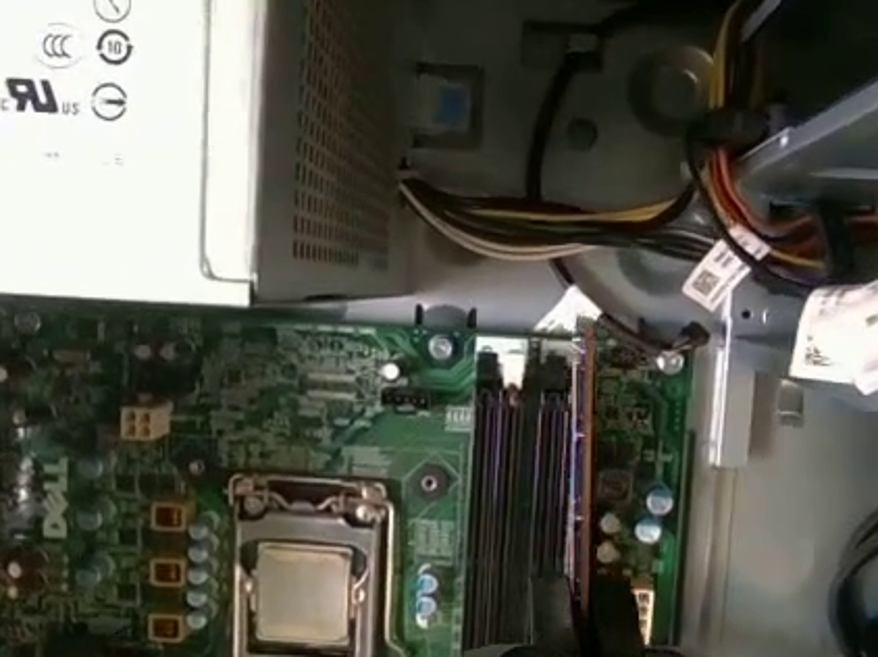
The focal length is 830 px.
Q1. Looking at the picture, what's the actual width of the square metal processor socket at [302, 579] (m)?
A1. 0.030 metres

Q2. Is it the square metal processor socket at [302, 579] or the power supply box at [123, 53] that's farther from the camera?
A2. Looks like the square metal processor socket.

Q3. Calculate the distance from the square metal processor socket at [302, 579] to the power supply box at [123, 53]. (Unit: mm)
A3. Roughly 187 millimetres in a straight line.

